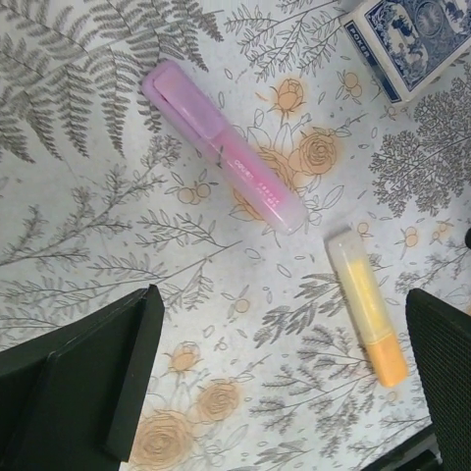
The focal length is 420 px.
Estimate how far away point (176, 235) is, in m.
0.245
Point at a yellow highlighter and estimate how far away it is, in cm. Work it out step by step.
Location: (344, 245)
Edge pixels: (352, 315), (384, 302)
Size in the image = √((384 − 352)² + (315 − 302)²) = 35 px
True size ≈ 2.3 cm
Depth = focal length × true size / size in the image = 420 × 2.3 / 35 = 27.6 cm
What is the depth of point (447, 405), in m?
0.109
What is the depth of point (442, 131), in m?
0.307
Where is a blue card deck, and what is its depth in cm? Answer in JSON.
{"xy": [411, 34], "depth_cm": 26.3}
